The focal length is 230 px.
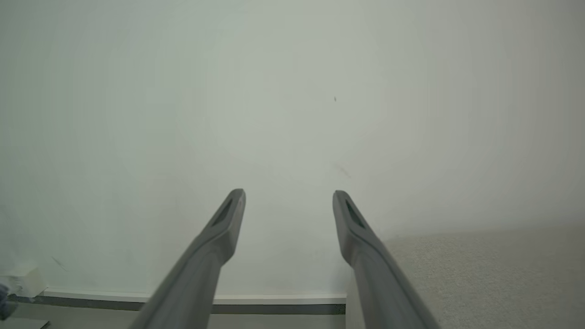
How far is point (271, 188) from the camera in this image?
0.54 meters

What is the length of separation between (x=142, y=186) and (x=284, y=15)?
1.683 ft

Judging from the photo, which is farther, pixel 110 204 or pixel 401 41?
pixel 110 204

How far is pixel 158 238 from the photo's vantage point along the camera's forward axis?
611 millimetres

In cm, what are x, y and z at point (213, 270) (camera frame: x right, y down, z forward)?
(-2.7, 3.0, 7.6)

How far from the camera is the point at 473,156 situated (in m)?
0.47

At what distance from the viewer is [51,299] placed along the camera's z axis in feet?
2.32

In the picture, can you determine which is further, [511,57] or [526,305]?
[511,57]

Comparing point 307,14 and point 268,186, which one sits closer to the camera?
point 307,14

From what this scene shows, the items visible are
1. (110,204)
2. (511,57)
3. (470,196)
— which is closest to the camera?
(511,57)

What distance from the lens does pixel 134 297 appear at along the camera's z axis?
26.81 inches

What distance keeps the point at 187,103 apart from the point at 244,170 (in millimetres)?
191

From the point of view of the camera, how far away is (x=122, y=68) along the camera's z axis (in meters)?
0.47

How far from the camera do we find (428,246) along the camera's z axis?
0.37 metres

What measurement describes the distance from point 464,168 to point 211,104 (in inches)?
22.80

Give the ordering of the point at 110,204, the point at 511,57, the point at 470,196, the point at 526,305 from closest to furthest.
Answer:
the point at 526,305 < the point at 511,57 < the point at 470,196 < the point at 110,204

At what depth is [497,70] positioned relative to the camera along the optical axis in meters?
0.41

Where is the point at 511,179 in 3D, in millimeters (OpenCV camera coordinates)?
(504, -7, 482)

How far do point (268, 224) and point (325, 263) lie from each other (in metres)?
0.19

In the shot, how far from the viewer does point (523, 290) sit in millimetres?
250

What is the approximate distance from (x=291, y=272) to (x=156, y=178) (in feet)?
1.41

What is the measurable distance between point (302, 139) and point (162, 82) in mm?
330

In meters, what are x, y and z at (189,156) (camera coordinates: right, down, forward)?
(-0.238, -0.062, 0.527)
